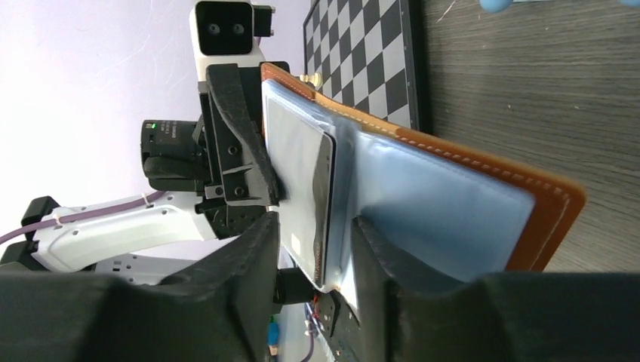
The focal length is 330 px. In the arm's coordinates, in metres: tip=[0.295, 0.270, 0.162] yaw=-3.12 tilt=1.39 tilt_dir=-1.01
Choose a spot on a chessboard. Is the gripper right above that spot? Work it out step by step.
Chessboard: pixel (365, 53)
Where the gripper would land: (315, 218)
Offset right in the picture: about -0.175 m (as if seen from straight overhead; perspective puts the point's pixel right of the landing spot)
Offset up in the picture: about 0.194 m
Picture right, in the arm's axes = (cos(yaw), sin(yaw)) = (cos(-3.12), sin(-3.12)) = (-1.000, -0.022)
Picture up, in the arm's axes = (-sin(yaw), cos(yaw)) = (0.022, -1.000)
Move = offset right * picture right + offset up * picture up = -0.175 * (-1.000, -0.022) + 0.194 * (0.022, -1.000) = (0.179, -0.190) m
Target = tip + move = (0.295, 0.270) + (0.179, -0.190) = (0.474, 0.080) m
Length of the move = sqrt(0.179^2 + (-0.190)^2) = 0.261 m
Lined up (within 0.02 m)? 0.261 >= 0.02, so no
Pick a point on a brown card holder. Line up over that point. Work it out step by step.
Brown card holder: pixel (558, 192)
Where the gripper would land: (315, 218)
Offset right in the picture: about 0.089 m
Offset up in the picture: about 0.006 m
Picture right, in the arm's axes = (cos(yaw), sin(yaw)) = (cos(-3.12), sin(-3.12)) = (-1.000, -0.022)
Picture up, in the arm's axes = (-sin(yaw), cos(yaw)) = (0.022, -1.000)
Move = offset right * picture right + offset up * picture up = 0.089 * (-1.000, -0.022) + 0.006 * (0.022, -1.000) = (-0.089, -0.008) m
Target = tip + move = (0.295, 0.270) + (-0.089, -0.008) = (0.206, 0.262) m
Length of the move = sqrt((-0.089)^2 + (-0.008)^2) = 0.089 m
Lined up before the move (within 0.02 m)? 0.089 >= 0.02, so no
